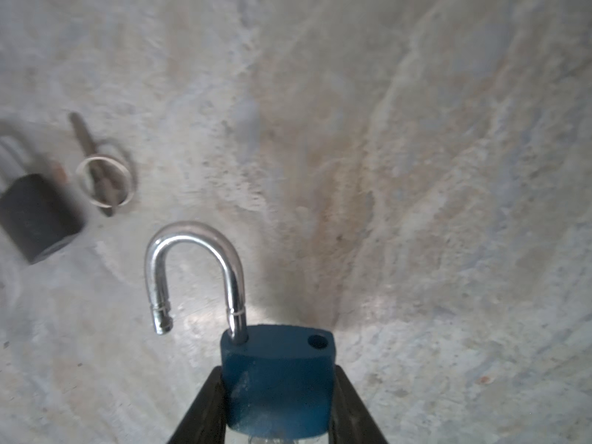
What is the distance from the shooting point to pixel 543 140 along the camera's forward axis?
86mm

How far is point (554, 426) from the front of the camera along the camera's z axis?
11.2 cm

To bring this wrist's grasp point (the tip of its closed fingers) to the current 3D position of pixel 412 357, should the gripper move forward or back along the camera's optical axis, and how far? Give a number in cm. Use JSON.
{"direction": "forward", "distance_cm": 2.0}

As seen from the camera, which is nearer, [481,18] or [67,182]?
[481,18]

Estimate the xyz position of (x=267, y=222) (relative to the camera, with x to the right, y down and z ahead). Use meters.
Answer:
(-0.012, 0.001, 0.100)

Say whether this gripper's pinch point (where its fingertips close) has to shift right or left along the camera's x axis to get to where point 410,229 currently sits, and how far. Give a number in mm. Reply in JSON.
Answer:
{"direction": "right", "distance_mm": 52}

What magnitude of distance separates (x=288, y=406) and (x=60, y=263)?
13.2cm

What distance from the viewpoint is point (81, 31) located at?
0.088 m

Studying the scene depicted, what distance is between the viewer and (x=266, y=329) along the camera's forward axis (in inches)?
3.29

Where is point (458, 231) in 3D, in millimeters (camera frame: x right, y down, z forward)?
(57, 4, 95)

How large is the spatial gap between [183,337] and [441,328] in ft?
0.388

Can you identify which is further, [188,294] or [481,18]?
[188,294]

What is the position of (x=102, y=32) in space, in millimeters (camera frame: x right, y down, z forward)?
(-70, -63, 87)

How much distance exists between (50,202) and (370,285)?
14.0 centimetres

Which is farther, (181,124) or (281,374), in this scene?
(181,124)

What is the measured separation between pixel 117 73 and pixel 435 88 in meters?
0.110

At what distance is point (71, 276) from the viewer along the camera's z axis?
117 mm

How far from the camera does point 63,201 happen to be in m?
0.106

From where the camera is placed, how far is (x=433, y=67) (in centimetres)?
8.3

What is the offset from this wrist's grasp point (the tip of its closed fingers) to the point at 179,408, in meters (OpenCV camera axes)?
(-0.058, 0.046, 0.045)

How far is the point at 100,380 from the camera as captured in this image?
135 millimetres

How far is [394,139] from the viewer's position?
0.290 ft

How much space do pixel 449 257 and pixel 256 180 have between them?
77mm

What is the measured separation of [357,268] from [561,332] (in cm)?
7.7

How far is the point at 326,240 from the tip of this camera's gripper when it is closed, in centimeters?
5.5
